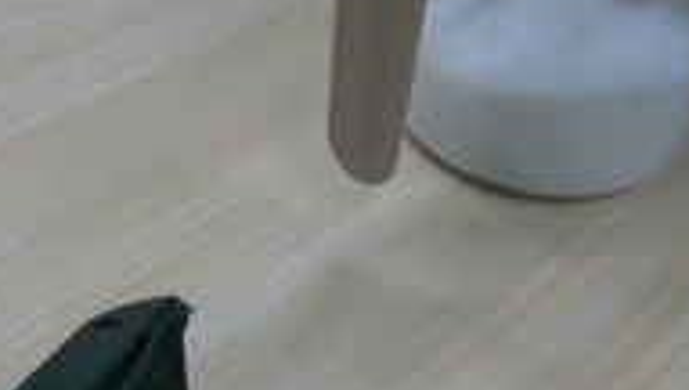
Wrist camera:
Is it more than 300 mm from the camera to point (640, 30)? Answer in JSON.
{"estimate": false}
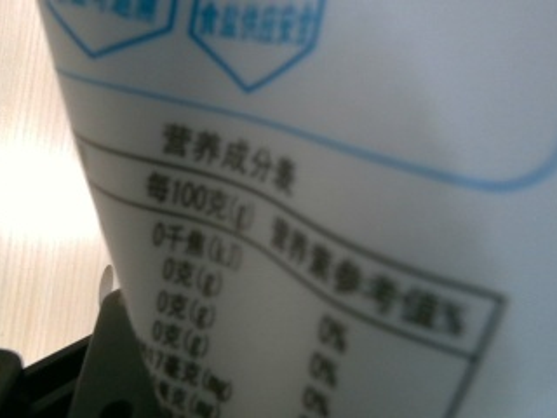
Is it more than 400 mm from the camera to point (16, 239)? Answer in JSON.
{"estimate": false}
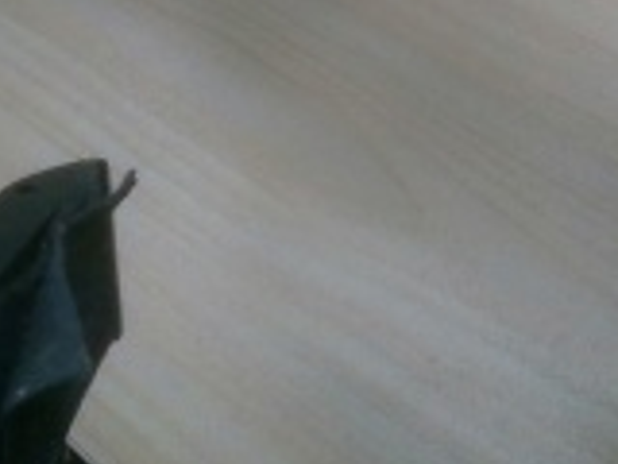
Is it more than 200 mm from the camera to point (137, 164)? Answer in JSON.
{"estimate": false}
